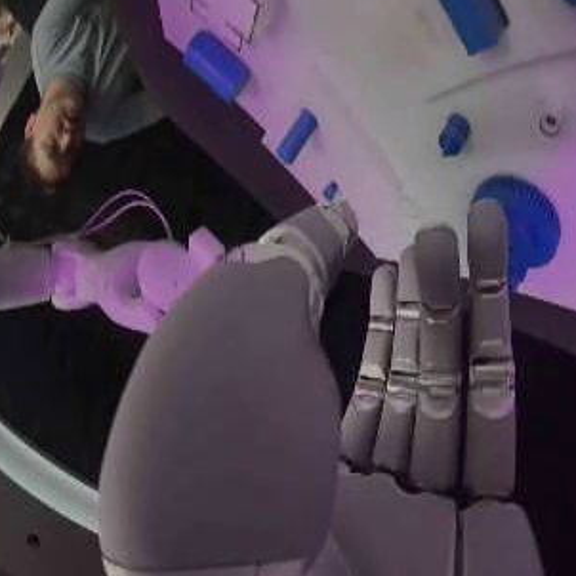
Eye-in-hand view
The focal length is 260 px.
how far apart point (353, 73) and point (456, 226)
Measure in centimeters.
12.7 cm
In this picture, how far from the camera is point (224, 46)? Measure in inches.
It's about 8.3 in away.
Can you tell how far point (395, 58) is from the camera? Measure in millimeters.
Maybe 114 mm.
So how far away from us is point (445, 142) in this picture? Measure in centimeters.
Roughly 11.5 cm from the viewpoint.
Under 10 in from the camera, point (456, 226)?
yes
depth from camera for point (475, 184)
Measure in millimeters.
That's 138 mm.
